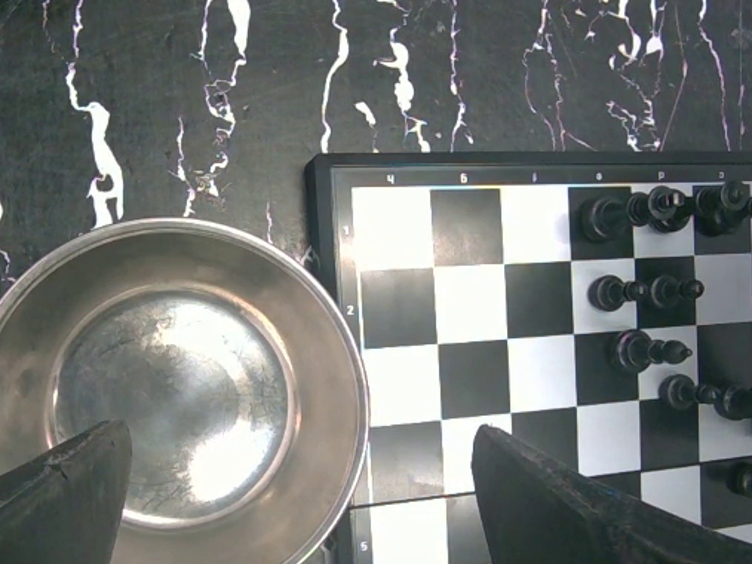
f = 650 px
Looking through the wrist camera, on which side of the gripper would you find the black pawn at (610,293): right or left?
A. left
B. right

B. right

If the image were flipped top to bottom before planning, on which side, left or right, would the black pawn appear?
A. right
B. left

A. right

